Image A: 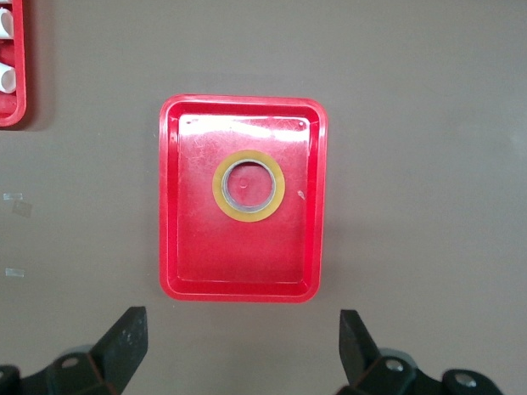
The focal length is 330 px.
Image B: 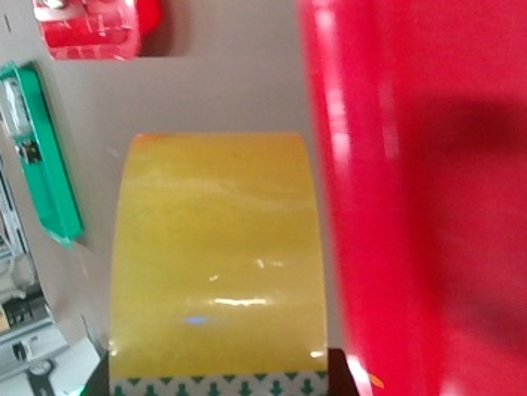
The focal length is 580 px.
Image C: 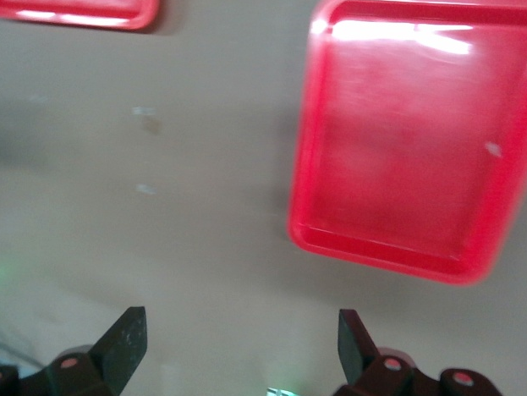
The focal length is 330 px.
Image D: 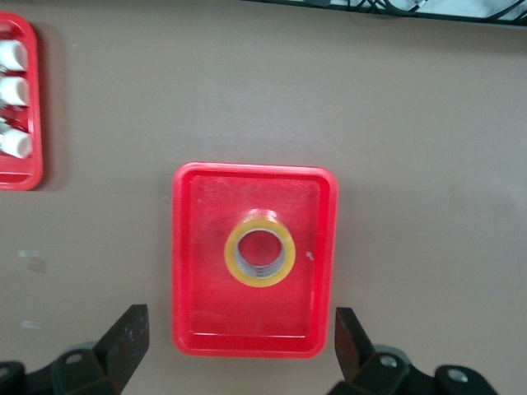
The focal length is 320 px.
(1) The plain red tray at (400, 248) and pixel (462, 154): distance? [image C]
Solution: 0.148m
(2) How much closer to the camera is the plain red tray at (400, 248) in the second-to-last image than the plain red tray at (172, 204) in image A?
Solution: 0.082m
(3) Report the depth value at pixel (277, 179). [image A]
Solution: 0.538m
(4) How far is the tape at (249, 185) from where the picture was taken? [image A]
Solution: 0.554m
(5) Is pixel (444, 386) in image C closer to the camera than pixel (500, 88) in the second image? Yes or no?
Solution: yes
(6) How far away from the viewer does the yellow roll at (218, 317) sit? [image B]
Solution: 0.139m
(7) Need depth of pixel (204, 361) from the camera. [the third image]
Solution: 0.667m
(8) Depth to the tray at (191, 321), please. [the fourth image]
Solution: 0.566m
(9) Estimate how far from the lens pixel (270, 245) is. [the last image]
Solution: 0.552m
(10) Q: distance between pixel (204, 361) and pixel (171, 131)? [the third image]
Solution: 0.464m
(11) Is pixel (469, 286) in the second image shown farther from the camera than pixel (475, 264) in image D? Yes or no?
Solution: no
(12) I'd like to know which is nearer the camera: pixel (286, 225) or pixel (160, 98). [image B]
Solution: pixel (286, 225)
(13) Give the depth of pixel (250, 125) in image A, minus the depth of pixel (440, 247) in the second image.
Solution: 0.266m
